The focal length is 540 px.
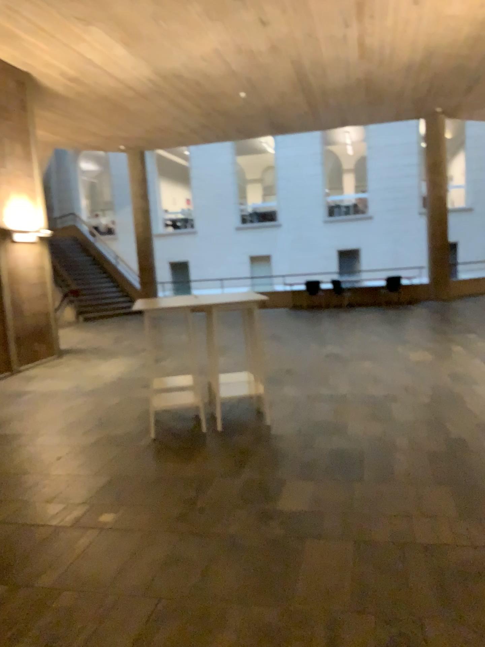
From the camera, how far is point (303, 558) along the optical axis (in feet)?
9.10

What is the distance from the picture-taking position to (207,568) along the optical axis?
2742 millimetres

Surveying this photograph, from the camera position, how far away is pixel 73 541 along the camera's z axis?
3123mm

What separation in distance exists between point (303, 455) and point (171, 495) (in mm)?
1087

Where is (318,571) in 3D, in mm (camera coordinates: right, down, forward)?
(365, 1219, 2660)

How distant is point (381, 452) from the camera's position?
4102 millimetres

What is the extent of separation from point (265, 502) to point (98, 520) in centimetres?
103

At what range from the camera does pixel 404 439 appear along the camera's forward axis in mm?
4320

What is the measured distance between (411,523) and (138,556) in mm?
1515

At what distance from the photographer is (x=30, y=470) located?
13.9 feet

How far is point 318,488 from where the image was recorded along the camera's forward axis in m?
3.57

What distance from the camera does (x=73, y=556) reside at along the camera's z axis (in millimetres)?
2967

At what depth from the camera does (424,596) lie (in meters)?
2.43

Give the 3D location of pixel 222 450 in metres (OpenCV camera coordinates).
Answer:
(-0.17, 1.03, 4.37)

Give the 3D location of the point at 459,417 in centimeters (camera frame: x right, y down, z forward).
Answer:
(188, 83, 473)
